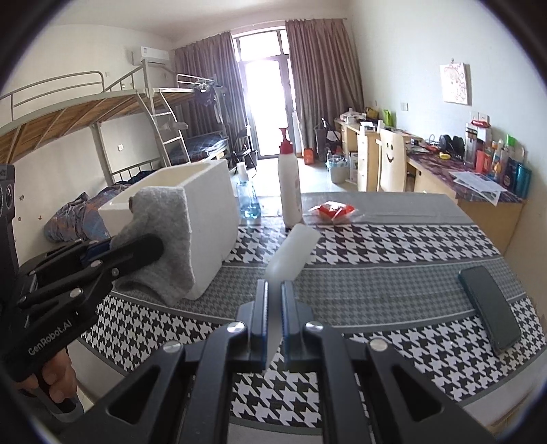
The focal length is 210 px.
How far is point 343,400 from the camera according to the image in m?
0.04

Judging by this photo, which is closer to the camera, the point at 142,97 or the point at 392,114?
the point at 142,97

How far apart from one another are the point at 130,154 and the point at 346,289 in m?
3.16

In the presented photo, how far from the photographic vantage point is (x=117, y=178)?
81.21 inches

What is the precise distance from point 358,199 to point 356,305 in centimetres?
32.0

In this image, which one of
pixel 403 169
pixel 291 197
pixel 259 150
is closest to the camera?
pixel 291 197

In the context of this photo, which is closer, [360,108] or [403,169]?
[403,169]

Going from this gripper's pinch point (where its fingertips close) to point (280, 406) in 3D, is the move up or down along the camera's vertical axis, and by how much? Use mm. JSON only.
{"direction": "down", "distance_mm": 137}

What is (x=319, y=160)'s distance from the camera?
3291 millimetres

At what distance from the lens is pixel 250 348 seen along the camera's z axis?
2.78 inches

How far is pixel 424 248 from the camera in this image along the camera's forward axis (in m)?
0.31

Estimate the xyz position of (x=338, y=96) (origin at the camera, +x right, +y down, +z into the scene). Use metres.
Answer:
(1.115, -2.332, 2.912)

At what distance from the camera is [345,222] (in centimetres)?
41.1

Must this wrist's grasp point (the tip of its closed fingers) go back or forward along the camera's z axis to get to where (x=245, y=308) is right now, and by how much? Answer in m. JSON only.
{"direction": "back", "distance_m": 0.033}

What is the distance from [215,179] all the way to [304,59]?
3.73 meters

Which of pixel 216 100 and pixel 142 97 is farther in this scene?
pixel 216 100

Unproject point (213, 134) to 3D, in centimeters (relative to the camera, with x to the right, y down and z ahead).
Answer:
(-112.2, -183.2, 346.2)

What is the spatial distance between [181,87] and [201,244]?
9.027ft

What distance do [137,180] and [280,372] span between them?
210.8cm

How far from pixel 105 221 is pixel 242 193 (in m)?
0.29

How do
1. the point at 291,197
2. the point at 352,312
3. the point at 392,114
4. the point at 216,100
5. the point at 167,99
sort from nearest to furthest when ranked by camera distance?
the point at 352,312 → the point at 291,197 → the point at 392,114 → the point at 167,99 → the point at 216,100

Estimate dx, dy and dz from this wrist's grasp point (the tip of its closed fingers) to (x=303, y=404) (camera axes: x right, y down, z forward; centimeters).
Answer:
(2.8, 13.5, 2.6)

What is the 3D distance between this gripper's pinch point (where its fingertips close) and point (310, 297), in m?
0.16

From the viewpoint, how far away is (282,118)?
340.1 cm

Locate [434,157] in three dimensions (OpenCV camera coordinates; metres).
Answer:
(0.847, -0.400, 0.810)

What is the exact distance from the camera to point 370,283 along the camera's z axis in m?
0.28

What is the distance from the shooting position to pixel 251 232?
42.9 centimetres
